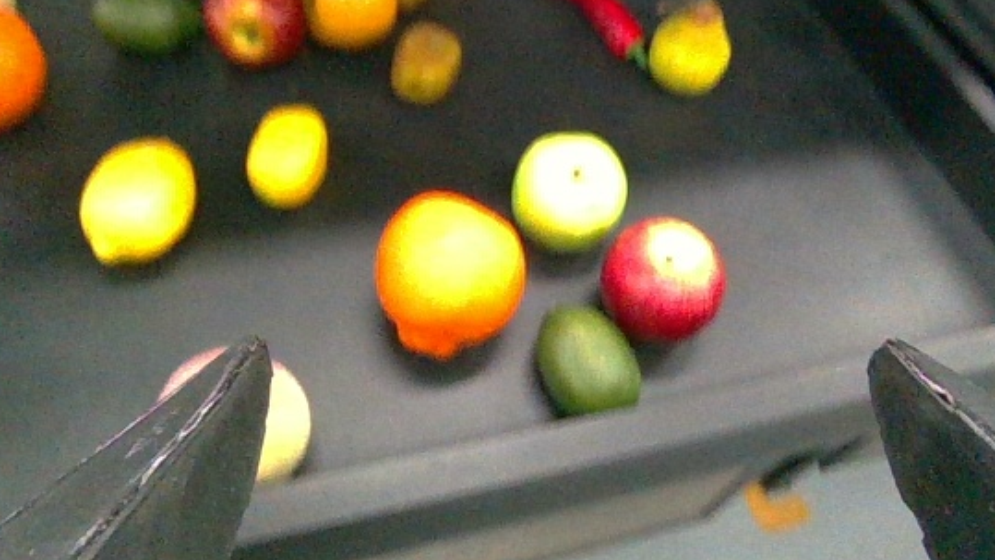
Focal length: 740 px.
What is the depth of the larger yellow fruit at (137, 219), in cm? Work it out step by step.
Real size ≈ 8.5 cm
Edges: (137, 139), (137, 265)
Apparent size = 265 - 139 = 126 px
Distance = focal length * real size / apparent size = 740 * 8.5 / 126 = 49.9 cm
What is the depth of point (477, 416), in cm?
46.6
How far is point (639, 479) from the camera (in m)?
0.385
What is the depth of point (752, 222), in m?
0.597
